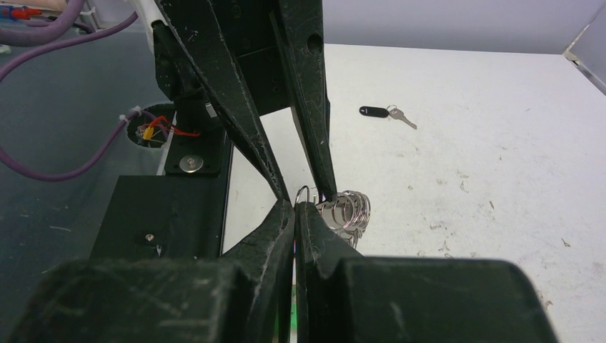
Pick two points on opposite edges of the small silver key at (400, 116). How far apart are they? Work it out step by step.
Actual size ≈ 5.8 cm
Edge pixels: (388, 108), (417, 128)
Apparent size = √((417 − 388)² + (128 − 108)²) = 35 px
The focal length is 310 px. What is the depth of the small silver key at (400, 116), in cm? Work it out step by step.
Distance from the camera = focal length × actual size / apparent size = 310 × 5.8 / 35 = 51.4 cm
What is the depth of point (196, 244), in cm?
34.2
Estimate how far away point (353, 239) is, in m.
0.200
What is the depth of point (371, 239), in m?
0.364
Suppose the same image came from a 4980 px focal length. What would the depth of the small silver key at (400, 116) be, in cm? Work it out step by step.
Distance from the camera = focal length × actual size / apparent size = 4980 × 5.8 / 35 = 825.3 cm
